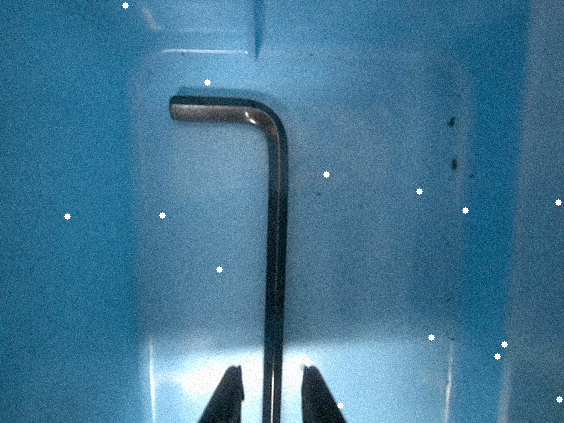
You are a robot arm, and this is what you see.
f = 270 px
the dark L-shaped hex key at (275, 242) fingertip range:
5 cm.
